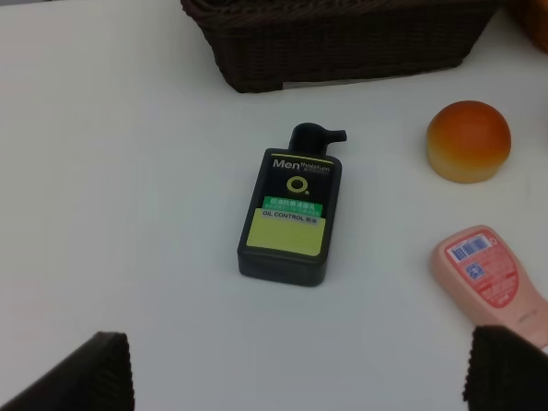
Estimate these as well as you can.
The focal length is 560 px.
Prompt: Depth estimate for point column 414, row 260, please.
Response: Approximately 42.7 cm.

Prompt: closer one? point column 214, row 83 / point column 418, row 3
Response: Point column 418, row 3 is the nearer one.

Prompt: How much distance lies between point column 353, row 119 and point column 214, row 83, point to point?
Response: ~14.0 cm

